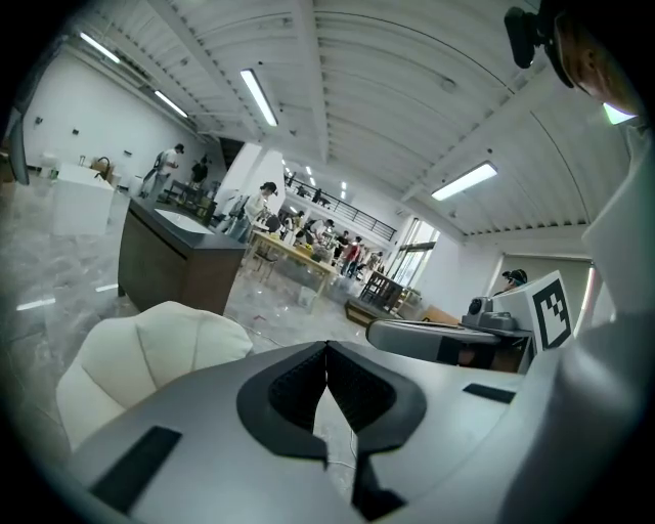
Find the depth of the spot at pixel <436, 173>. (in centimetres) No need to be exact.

about 189 centimetres

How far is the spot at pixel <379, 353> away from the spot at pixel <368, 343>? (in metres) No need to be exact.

about 2.49 metres

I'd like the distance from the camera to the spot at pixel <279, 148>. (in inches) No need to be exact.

about 123 inches

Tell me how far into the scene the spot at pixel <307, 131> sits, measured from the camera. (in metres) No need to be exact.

about 2.51 metres

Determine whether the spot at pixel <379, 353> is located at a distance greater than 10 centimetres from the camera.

no

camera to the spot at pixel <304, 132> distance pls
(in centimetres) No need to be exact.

about 257 centimetres

